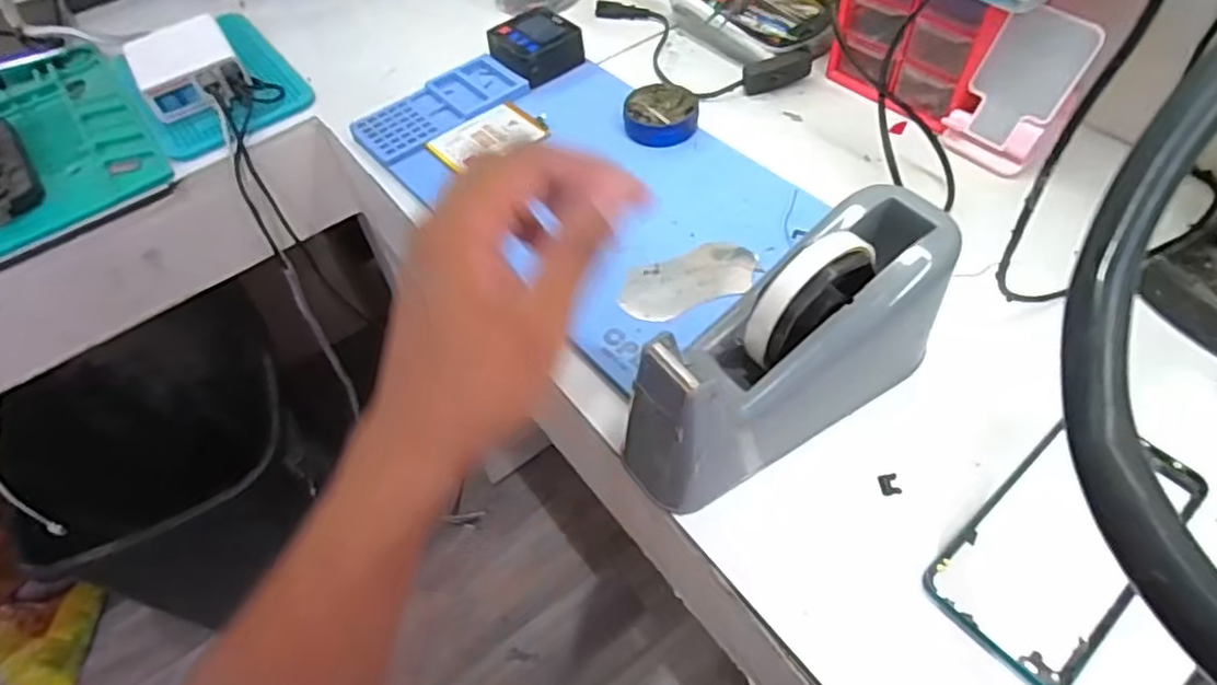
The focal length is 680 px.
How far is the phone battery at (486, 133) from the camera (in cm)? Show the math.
Opposite edges: (435, 157), (535, 117)
True span parallel to the image plane ≈ 9.2 cm
Span in pixels = √((535 - 435)² + (157 - 117)²) = 108 px
Depth = focal length · true span / span in pixels = 680 · 9.2 / 108 = 57.9 cm
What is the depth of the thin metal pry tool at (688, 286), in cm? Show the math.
Opposite edges: (619, 306), (756, 258)
True span parallel to the image plane ≈ 10.1 cm
Span in pixels = √((756 - 619)² + (306 - 258)²) = 145 px
Depth = focal length · true span / span in pixels = 680 · 10.1 / 145 = 47.4 cm
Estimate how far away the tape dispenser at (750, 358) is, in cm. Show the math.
Opposite edges: (628, 469), (959, 228)
True span parallel to the image plane ≈ 22.3 cm
Span in pixels = √((959 - 628)² + (469 - 228)²) = 409 px
Depth = focal length · true span / span in pixels = 680 · 22.3 / 409 = 37.1 cm
